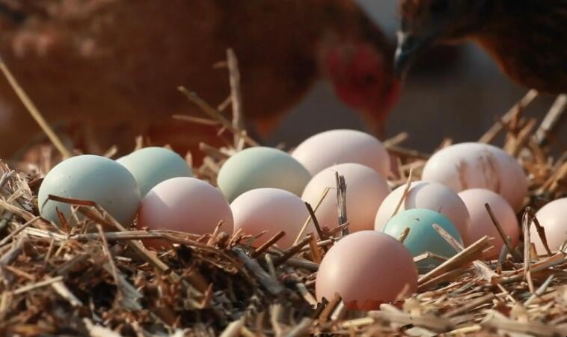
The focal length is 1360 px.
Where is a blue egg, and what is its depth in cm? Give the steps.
Pixel: (423, 234)
Endpoints: (393, 216), (455, 254)
Apparent size = √((455 - 393)² + (254 - 216)²) = 73 px
Physical size ≈ 3.6 cm
Distance = focal length × physical size / apparent size = 1360 × 3.6 / 73 = 67.1 cm
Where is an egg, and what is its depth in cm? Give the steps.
Pixel: (479, 171)
Endpoints: (428, 159), (526, 182)
Apparent size = √((526 - 428)² + (182 - 159)²) = 101 px
Physical size ≈ 5.8 cm
Distance = focal length × physical size / apparent size = 1360 × 5.8 / 101 = 78.1 cm
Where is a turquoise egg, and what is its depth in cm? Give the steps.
Pixel: (90, 188)
Endpoints: (40, 186), (139, 189)
Apparent size = √((139 - 40)² + (189 - 186)²) = 99 px
Physical size ≈ 4.8 cm
Distance = focal length × physical size / apparent size = 1360 × 4.8 / 99 = 65.9 cm
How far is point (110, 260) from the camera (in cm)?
58.7
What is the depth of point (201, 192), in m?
0.663
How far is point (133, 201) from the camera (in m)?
0.664
